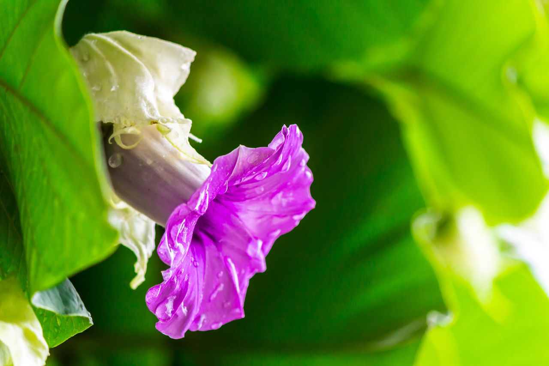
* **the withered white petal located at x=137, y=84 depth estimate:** 17.4 cm.
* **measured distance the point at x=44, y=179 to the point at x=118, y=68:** 3.8 cm.
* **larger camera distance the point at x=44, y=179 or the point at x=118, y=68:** The point at x=118, y=68.
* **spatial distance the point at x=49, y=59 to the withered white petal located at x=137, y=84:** 3.0 cm.
